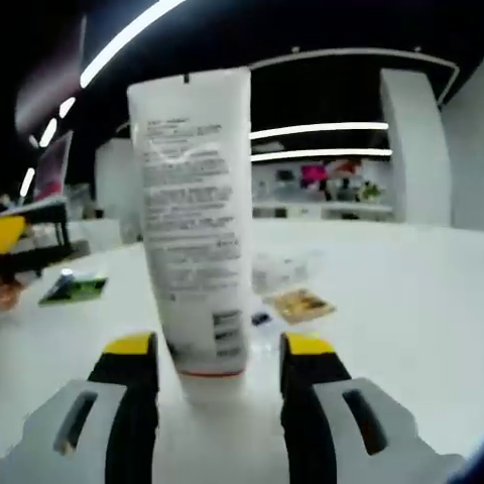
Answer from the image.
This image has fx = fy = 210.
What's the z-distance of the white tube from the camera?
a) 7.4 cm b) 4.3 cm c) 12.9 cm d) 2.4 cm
a
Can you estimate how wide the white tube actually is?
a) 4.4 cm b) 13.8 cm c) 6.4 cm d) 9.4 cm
a
